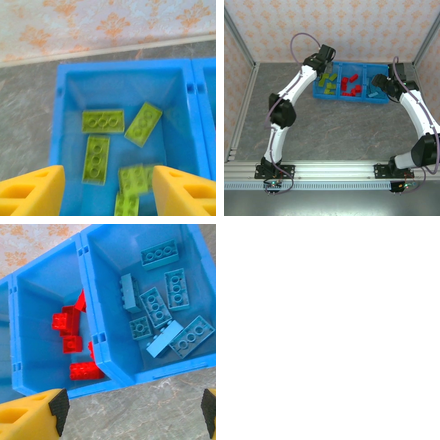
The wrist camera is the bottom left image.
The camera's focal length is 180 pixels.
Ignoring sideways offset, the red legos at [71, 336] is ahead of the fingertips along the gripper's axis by 0.23 m.
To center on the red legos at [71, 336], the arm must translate left.
